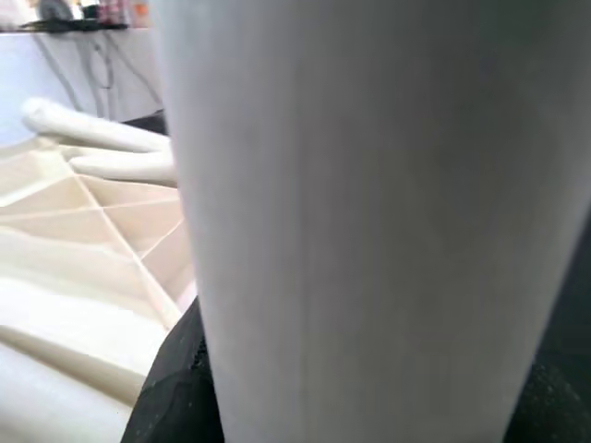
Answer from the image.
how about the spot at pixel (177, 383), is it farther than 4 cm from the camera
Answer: yes
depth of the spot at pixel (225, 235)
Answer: 5.7 cm
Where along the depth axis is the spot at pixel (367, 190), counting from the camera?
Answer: 4.6 cm
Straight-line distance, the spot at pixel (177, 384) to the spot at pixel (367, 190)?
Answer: 4.5 cm
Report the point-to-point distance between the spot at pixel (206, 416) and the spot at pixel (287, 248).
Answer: 3.4 cm
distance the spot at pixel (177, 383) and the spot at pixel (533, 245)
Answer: 5.8 cm
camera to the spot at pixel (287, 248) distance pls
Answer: 5.1 cm
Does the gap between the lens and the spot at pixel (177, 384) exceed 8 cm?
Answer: no
